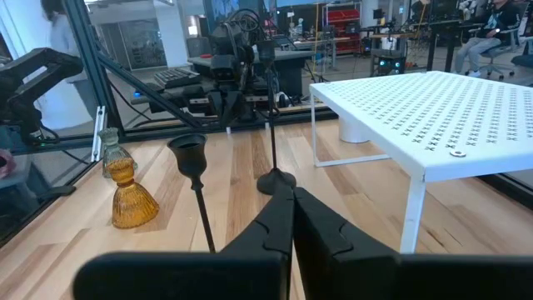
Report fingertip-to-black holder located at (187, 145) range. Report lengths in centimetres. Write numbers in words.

thirteen centimetres

